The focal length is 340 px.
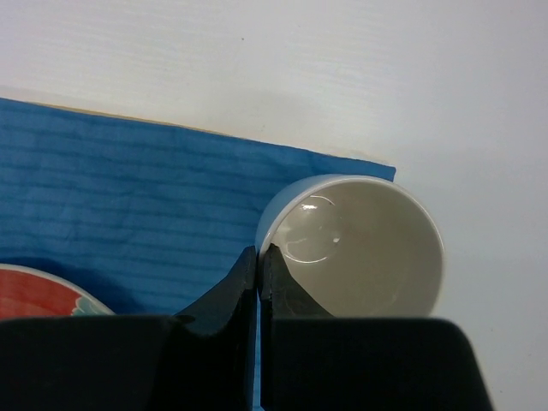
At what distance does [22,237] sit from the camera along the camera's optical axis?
218mm

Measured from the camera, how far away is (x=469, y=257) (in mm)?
259

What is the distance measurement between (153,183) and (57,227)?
70 millimetres

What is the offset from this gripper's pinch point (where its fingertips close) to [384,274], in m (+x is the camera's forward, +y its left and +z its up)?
(0.030, -0.063, -0.016)

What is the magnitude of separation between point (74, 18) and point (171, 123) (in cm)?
9.1

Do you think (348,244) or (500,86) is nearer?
(348,244)

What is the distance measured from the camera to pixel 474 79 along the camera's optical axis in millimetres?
244

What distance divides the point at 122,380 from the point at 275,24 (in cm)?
24.2

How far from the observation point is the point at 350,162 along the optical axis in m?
0.23

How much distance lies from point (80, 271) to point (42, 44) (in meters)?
0.15

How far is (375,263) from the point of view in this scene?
0.18 meters

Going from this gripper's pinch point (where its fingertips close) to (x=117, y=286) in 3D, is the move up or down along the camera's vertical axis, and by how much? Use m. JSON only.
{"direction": "down", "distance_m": 0.035}

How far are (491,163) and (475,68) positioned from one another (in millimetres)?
71

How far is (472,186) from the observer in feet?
0.83

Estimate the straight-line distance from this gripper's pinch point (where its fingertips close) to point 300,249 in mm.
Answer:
65

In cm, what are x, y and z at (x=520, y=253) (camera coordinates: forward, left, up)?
(26.3, -19.2, -3.5)

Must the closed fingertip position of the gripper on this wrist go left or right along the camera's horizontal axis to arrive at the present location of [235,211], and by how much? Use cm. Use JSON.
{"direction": "left", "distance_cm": 2.3}

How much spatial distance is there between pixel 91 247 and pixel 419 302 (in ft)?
0.67

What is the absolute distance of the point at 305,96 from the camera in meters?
0.23

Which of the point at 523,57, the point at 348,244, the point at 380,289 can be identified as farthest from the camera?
the point at 523,57

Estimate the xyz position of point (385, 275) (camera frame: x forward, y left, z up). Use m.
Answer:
(0.179, -0.058, -0.036)

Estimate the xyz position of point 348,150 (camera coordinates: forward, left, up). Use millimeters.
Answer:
(240, -51, 41)

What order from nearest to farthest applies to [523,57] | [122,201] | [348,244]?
1. [348,244]
2. [122,201]
3. [523,57]

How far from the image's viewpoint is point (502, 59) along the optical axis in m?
0.24

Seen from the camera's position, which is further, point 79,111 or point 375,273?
point 79,111

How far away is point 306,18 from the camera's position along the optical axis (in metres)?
0.23

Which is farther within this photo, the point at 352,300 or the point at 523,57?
the point at 523,57
